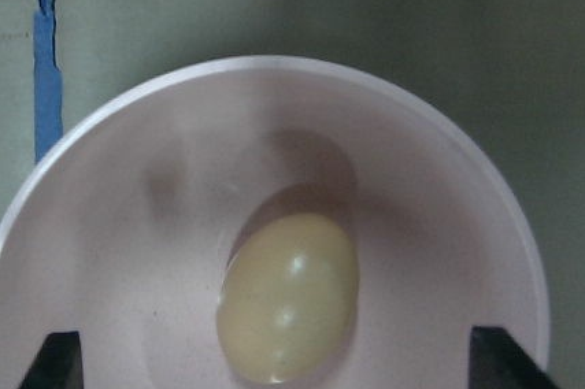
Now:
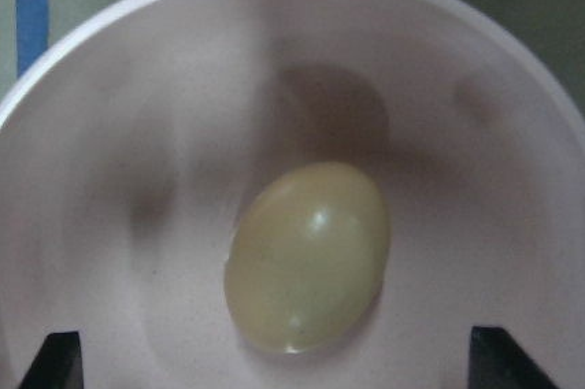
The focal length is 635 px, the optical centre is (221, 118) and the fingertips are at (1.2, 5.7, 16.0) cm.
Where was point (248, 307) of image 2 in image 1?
[237, 343]
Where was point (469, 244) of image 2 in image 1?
[426, 285]
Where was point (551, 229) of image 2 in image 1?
[490, 270]
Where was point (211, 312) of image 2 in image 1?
[206, 350]
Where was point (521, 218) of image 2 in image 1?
[467, 261]
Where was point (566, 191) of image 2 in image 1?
[499, 237]
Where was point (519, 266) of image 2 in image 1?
[468, 303]
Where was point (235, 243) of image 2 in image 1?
[225, 286]
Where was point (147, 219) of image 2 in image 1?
[148, 266]
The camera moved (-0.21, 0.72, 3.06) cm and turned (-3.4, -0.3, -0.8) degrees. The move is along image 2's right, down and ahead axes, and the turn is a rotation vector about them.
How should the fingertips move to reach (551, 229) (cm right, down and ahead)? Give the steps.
Match in image 1: (490, 270)
Lens distortion: small
With the camera's turn undone = (490, 270) rotated by (3.4, 0.3, 0.8) degrees = (489, 235)
Disparity in x = 489 - 551 = -62 px
Pixels from centre = 489 - 221 = 268 px
Depth = (focal length * move right - pixels from centre * move ahead) / disparity = (635 * (-0.21) - 268 * 3.06) / (-62) = (-133.35 - 820.08) / (-62) = -953.43 / (-62) = 15.4 cm
Right of the camera = (x - centre x) * depth / focal length = (551 - 221) * 15.4 / 635 = 8.0 cm
Down from the camera = (y - centre y) * depth / focal length = (229 - 118) * 15.4 / 635 = 2.7 cm
From the fingertips = (right, down, depth) - fingertips = (8.0, 2.7, 15.4) - (1.2, 5.7, 16.0) = (6.8, -3.0, -0.6) cm
Between the fingers? no
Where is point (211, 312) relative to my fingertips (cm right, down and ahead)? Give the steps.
Match in image 1: (206, 350)
Lens distortion: small
With the camera's turn undone = (206, 350) rotated by (3.4, 0.3, 0.8) degrees = (207, 308)
Disparity in x = 207 - 211 = -4 px, too small to triangulate
Estimated depth ~ 20.5 cm
Right of the camera = (x - centre x) * depth / focal length = (211 - 221) * 20.5 / 635 = -0.3 cm
Down from the camera = (y - centre y) * depth / focal length = (312 - 118) * 20.5 / 635 = 6.3 cm
From the fingertips = (right, down, depth) - fingertips = (-0.3, 6.3, 20.5) - (1.2, 5.7, 16.0) = (-1.5, 0.6, 4.5) cm
Between the fingers? no
